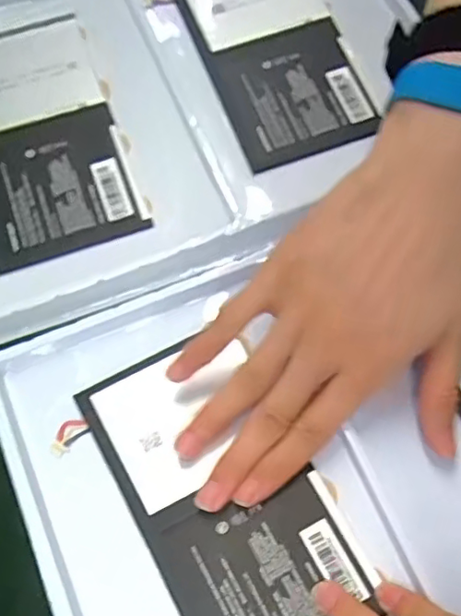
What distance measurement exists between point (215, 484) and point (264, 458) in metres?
0.026

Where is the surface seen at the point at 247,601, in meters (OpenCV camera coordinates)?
(0.007, 0.136, 0.249)

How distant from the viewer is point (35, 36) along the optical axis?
439 millimetres

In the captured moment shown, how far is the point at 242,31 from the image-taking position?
42.6 cm

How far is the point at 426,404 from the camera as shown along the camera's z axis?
270 millimetres

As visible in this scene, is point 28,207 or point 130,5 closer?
point 28,207

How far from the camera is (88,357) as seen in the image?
1.088ft

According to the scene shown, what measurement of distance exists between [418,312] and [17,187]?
247 millimetres

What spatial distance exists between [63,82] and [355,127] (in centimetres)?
18.5

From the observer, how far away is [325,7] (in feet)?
1.407

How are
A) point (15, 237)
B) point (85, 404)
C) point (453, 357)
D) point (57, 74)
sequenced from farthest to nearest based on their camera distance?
1. point (57, 74)
2. point (15, 237)
3. point (85, 404)
4. point (453, 357)

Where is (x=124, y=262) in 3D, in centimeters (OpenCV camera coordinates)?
(-5.7, -2.1, 34.6)

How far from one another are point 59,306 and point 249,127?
0.156 metres

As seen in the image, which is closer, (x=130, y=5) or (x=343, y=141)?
(x=343, y=141)

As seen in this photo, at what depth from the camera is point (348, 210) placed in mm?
263

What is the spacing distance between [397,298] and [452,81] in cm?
8.4

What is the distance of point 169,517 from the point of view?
0.901 feet

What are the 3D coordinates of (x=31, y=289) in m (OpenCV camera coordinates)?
(-0.105, -0.005, 0.341)

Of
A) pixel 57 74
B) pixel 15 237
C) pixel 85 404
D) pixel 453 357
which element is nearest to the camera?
pixel 453 357

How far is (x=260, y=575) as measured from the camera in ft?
0.836

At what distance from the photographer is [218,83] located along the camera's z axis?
407mm

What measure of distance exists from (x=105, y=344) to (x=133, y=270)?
0.142ft

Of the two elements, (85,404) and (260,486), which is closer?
(260,486)
